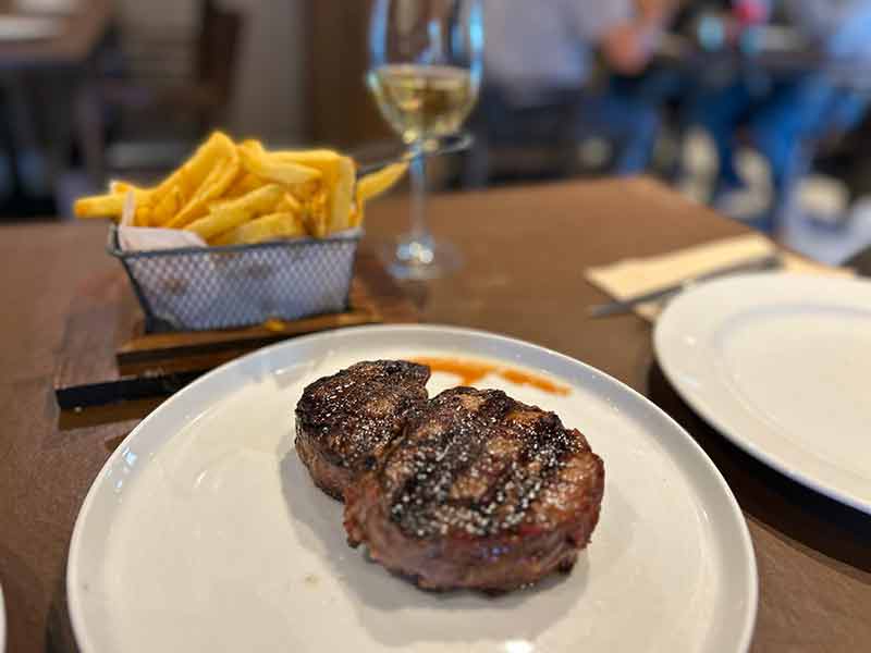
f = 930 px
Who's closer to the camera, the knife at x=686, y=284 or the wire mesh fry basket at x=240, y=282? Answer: the wire mesh fry basket
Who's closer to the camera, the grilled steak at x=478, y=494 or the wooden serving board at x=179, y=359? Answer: the grilled steak
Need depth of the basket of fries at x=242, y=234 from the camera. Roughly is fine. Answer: 42 centimetres
